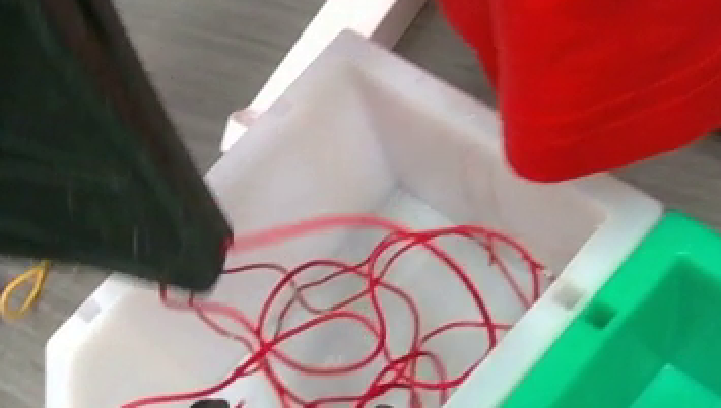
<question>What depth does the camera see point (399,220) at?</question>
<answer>34.1 centimetres.</answer>
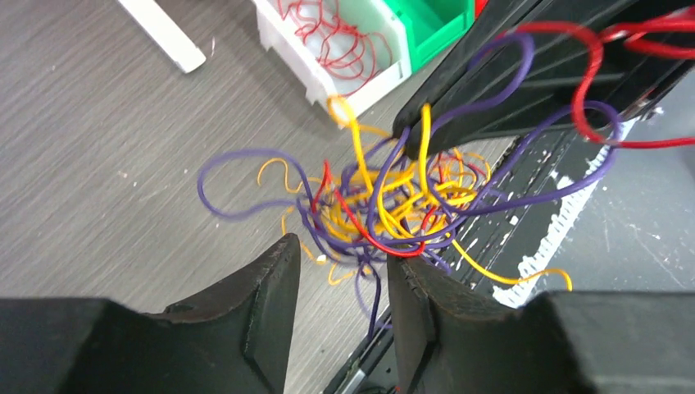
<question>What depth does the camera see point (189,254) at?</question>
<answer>39.9 centimetres.</answer>
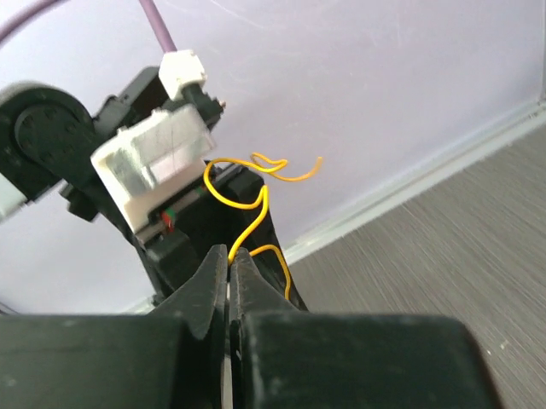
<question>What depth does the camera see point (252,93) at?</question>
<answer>52.7 centimetres.</answer>
